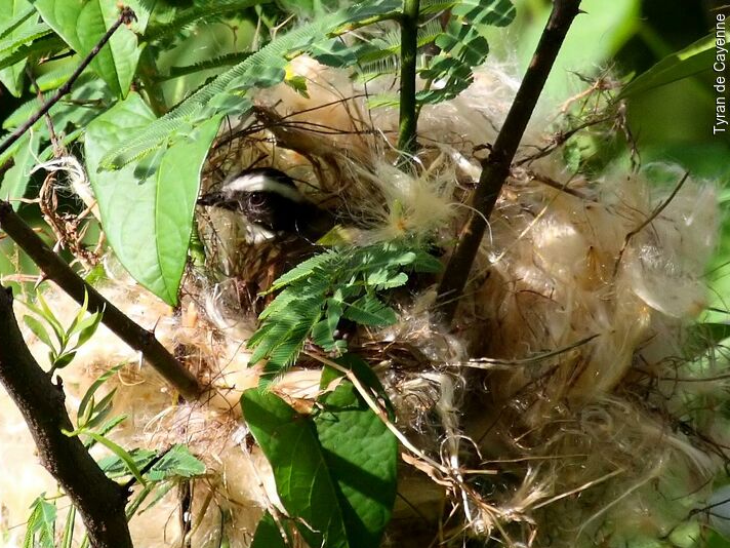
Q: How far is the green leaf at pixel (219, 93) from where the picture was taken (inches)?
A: The camera is 20.3 in from the green leaf at pixel (219, 93).
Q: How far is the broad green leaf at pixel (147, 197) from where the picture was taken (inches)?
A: The camera is 20.7 in from the broad green leaf at pixel (147, 197).
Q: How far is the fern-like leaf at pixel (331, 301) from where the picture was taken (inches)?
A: The camera is 21.3 in from the fern-like leaf at pixel (331, 301).
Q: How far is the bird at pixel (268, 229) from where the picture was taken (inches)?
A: The camera is 25.4 in from the bird at pixel (268, 229).
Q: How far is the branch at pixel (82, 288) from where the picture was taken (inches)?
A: The camera is 21.4 in from the branch at pixel (82, 288).
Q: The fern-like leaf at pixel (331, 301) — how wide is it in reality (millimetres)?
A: Just about 35 mm.
